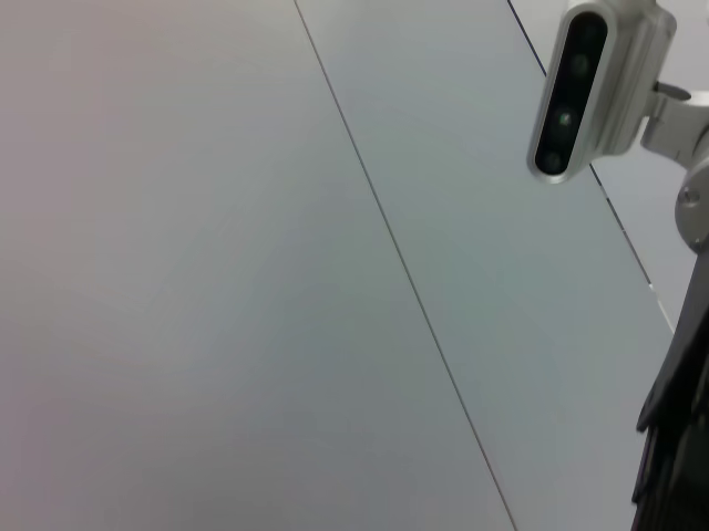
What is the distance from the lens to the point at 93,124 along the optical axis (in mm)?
448

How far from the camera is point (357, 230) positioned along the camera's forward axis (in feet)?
1.76

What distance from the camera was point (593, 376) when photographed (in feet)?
2.09

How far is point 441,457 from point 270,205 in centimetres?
22.8

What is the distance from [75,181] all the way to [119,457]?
173 millimetres

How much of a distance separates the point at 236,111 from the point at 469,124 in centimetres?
24.6

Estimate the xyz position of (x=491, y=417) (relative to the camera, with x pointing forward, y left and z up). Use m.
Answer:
(0.550, -0.117, -0.121)

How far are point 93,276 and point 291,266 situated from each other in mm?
138

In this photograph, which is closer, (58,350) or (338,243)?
(58,350)

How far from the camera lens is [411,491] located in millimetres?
485

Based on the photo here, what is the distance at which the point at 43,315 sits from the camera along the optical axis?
1.291 feet

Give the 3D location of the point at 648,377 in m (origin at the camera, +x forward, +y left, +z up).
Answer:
(0.679, -0.300, -0.109)

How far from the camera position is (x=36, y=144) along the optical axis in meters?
0.42

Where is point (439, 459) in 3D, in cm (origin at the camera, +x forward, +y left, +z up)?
(50.7, -6.9, -14.3)

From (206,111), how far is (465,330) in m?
0.27

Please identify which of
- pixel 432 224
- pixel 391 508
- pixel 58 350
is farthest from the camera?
pixel 432 224

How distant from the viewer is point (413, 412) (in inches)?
20.06

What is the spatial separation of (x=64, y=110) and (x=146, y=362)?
0.17 metres

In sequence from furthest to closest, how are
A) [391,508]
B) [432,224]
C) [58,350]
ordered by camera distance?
[432,224], [391,508], [58,350]

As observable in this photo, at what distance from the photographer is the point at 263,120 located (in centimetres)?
52.1

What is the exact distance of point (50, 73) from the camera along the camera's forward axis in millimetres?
443

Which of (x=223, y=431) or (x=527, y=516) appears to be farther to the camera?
(x=527, y=516)

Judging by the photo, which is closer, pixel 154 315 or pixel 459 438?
pixel 154 315
